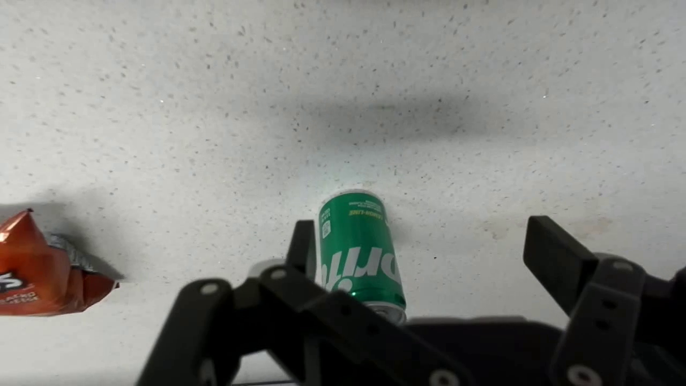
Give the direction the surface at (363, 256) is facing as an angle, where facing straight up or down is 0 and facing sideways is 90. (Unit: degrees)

89

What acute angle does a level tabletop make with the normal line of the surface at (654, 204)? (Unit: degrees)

90

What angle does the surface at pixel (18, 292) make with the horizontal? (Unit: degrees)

13

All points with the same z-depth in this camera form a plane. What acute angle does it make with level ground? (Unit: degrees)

45

